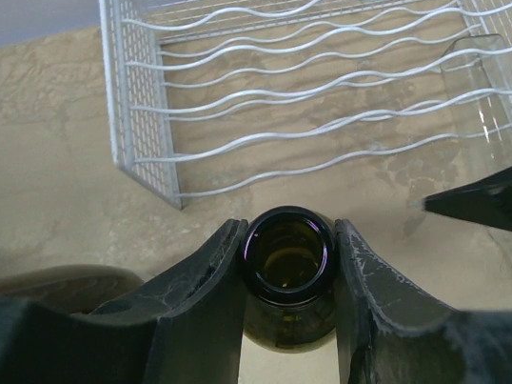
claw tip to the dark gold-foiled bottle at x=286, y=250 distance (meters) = 0.04
